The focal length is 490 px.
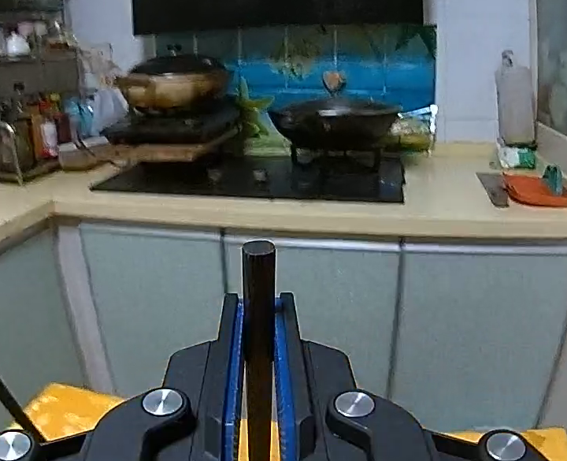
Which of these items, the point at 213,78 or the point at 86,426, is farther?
the point at 213,78

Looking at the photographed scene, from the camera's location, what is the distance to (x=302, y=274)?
98.5cm

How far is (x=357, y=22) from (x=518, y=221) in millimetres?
677

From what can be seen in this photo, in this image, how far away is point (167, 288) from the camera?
1.076 m

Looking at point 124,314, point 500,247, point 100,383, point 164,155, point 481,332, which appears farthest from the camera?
point 100,383

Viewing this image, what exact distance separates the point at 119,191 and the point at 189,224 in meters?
0.226

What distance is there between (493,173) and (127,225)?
2.966 feet

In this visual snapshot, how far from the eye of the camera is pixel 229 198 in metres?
1.032

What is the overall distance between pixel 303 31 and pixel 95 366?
3.696 ft

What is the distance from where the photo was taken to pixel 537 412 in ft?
3.232

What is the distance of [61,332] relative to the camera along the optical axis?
1.146m

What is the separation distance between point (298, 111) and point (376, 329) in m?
0.491

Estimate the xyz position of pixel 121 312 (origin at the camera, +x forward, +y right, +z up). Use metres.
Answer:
(1.138, -0.394, -0.206)

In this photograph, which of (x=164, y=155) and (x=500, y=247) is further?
(x=164, y=155)

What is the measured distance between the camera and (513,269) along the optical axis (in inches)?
34.71

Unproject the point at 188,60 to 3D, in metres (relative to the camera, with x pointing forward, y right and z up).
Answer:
(1.166, -0.240, 0.431)

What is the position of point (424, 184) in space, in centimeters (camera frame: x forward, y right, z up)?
(109.3, 32.9, 10.3)

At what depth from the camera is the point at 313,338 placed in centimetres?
103.5

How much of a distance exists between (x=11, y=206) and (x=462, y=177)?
3.551ft

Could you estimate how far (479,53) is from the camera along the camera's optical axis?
1251mm

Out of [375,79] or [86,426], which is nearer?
[86,426]

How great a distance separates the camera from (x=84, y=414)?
0.539 meters

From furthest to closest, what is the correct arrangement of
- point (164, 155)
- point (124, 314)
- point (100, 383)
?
point (100, 383)
point (124, 314)
point (164, 155)
